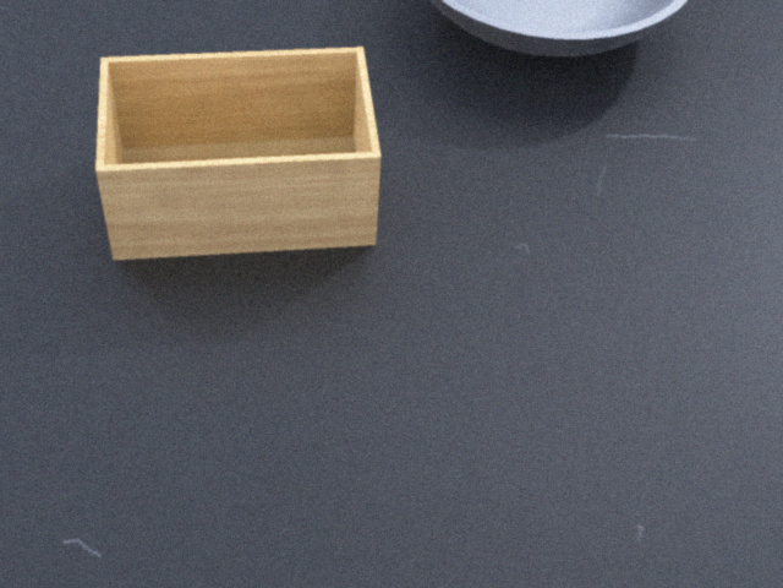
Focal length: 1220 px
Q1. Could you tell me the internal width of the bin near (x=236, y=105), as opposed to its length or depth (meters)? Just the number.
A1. 0.039

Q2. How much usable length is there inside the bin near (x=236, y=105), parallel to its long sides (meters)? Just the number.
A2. 0.067

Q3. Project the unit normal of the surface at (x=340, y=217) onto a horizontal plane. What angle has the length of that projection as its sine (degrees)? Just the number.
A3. 90

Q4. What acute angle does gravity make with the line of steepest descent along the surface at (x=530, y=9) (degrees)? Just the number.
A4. 90

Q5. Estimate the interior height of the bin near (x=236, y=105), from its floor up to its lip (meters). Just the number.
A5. 0.032

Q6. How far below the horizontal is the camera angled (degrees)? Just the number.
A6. 51

